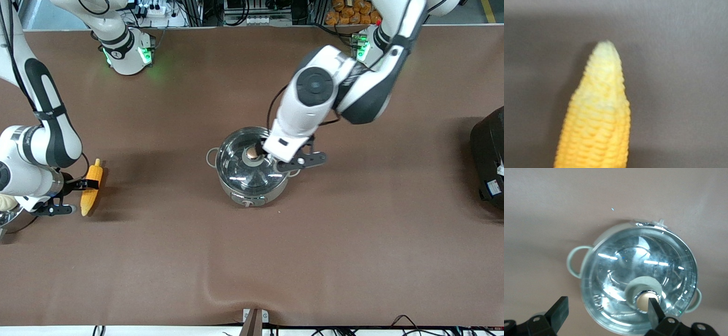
Give me the range from the camera to the spot at pixel (531, 126). Use millimeters. Roughly is fine. Just the number. 183
From this vantage point, how far off is the spot at pixel (669, 33), in millimeters? Roughly is fine. Just the number. 176
The corn at (589, 156) vs the spot at pixel (539, 134): is the first one farther from the camera? (Y/N) N
How far are the spot at pixel (669, 33) and the corn at (589, 156) from each other, in millimeters? Roughly is fine. Just the number. 88
Please tell me whether the spot at pixel (615, 85) or the spot at pixel (671, 89) is farther from the camera. spot at pixel (671, 89)
depth of the spot at pixel (690, 4)
Use millimeters. Roughly is fine. Just the number. 173
